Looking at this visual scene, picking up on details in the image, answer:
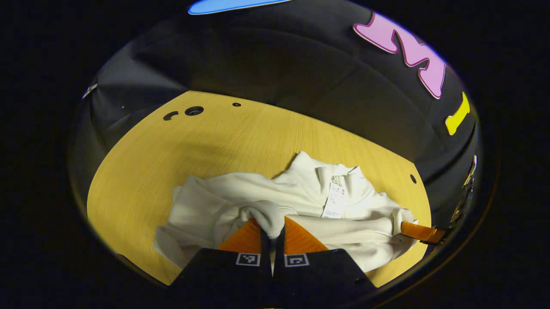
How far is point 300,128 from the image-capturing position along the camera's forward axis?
35.1 cm

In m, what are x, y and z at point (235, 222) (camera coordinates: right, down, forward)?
(-0.042, 0.080, 0.130)

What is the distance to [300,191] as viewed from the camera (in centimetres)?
20.4

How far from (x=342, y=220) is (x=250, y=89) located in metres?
0.38

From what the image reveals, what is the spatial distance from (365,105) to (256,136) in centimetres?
28.8

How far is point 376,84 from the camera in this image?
0.677 ft

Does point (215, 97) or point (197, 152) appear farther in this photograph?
point (215, 97)

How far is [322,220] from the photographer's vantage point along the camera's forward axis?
5.92 inches

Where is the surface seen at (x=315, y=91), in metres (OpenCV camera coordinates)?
(0.098, -0.178, 0.281)

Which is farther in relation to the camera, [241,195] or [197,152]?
[197,152]

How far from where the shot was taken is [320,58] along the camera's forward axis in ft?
0.65

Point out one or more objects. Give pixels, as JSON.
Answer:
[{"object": "cream sweater", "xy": [267, 201]}]

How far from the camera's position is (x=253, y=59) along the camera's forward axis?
228 mm

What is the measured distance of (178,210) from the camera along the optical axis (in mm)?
130

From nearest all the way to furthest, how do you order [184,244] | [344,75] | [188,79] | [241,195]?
1. [184,244]
2. [241,195]
3. [344,75]
4. [188,79]

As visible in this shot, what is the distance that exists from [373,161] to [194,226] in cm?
44.9

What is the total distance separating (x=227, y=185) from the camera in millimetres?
178

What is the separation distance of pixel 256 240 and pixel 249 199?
0.09m
